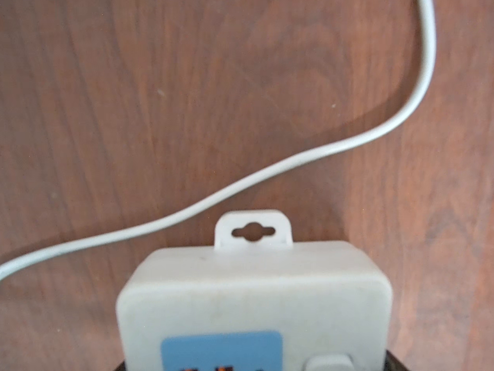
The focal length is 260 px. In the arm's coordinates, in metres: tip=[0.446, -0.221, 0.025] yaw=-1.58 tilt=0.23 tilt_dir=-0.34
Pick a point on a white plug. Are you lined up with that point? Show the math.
White plug: at (255, 325)
Going straight down, the gripper lands at: (263, 355)
Error right in the picture ~ -0.004 m
Error up in the picture ~ 0.029 m
Picture right, in the arm's axes = (cos(yaw), sin(yaw)) = (cos(-1.58), sin(-1.58)) = (-0.009, -1.000)
Picture up, in the arm's axes = (-sin(yaw), cos(yaw)) = (1.000, -0.009)
Move = error right * picture right + error up * picture up = -0.004 * (-0.009, -1.000) + 0.029 * (1.000, -0.009) = (0.029, 0.004) m
New position = tip + move = (0.446, -0.221) + (0.029, 0.004) = (0.475, -0.217) m
Length of the move = sqrt(0.029**2 + 0.004**2) = 0.029 m
Lined up (within 0.02 m)? 0.029 >= 0.02, so no
